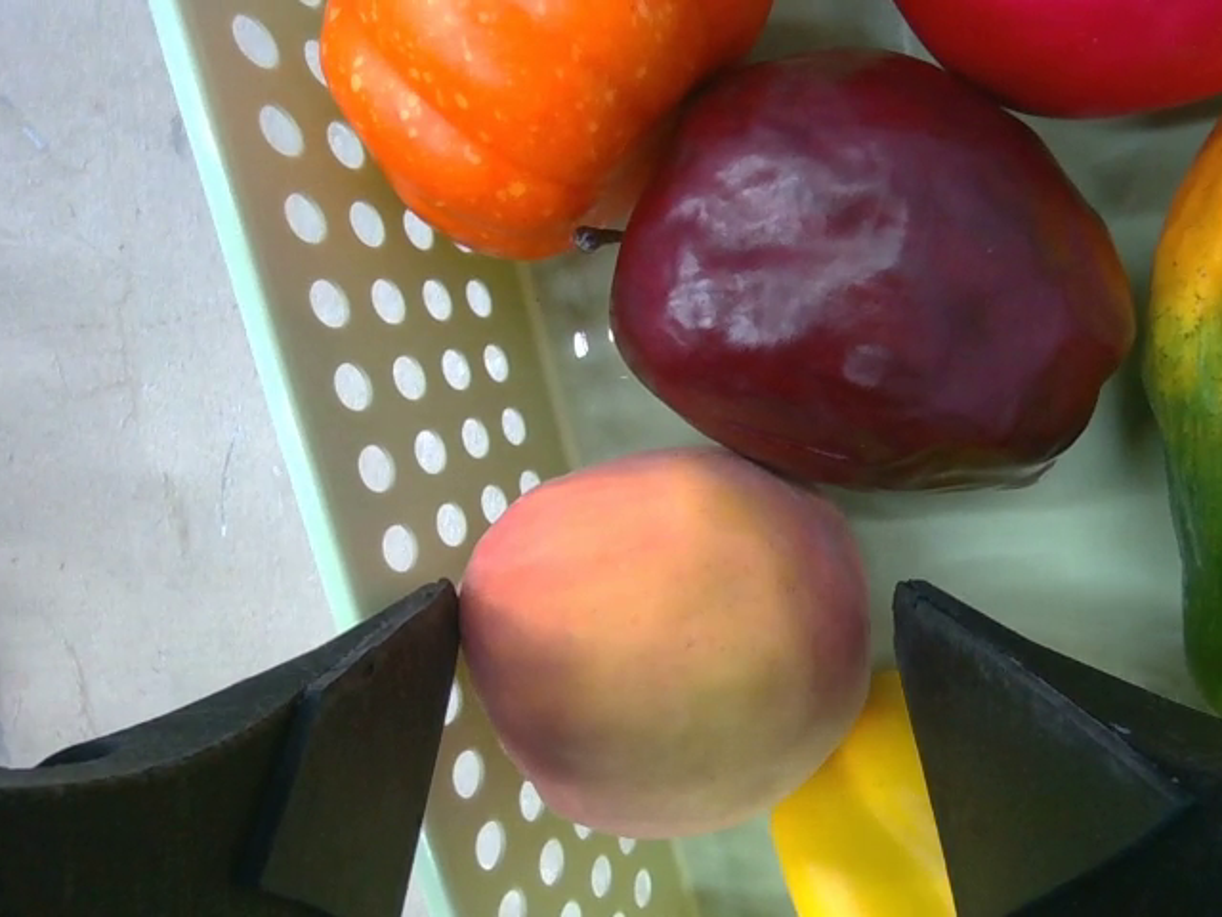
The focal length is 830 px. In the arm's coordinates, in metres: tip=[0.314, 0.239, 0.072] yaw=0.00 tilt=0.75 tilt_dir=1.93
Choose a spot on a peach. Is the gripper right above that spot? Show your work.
Peach: pixel (663, 597)
Going straight down, the gripper lands at: (676, 616)
Offset right in the image ≈ 0.003 m
Offset up in the image ≈ 0.008 m
Image right, in the arm's axes = (cos(yaw), sin(yaw)) = (cos(0.00), sin(0.00)) = (1.000, 0.000)
Image up, in the arm's axes = (-sin(yaw), cos(yaw)) = (0.000, 1.000)
Move = offset right * image right + offset up * image up = 0.003 * (1.000, 0.000) + 0.008 * (0.000, 1.000) = (0.003, 0.008) m
Goal = tip + move = (0.314, 0.239) + (0.003, 0.008) = (0.317, 0.247) m
Length of the move = sqrt(0.003^2 + 0.008^2) = 0.009 m
Lined up (within 0.02 m)? 0.009 < 0.02, so yes
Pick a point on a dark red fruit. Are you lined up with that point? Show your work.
Dark red fruit: pixel (871, 300)
Going straight down, the gripper lands at: (676, 616)
Offset right in the image ≈ 0.034 m
Offset up in the image ≈ 0.053 m
Image right, in the arm's axes = (cos(yaw), sin(yaw)) = (cos(0.00), sin(0.00)) = (1.000, 0.000)
Image up, in the arm's axes = (-sin(yaw), cos(yaw)) = (0.000, 1.000)
Move = offset right * image right + offset up * image up = 0.034 * (1.000, 0.000) + 0.053 * (0.000, 1.000) = (0.034, 0.053) m
Goal = tip + move = (0.314, 0.239) + (0.034, 0.053) = (0.348, 0.292) m
Length of the move = sqrt(0.034^2 + 0.053^2) = 0.063 m
Lined up (within 0.02 m)? 0.063 >= 0.02, so no
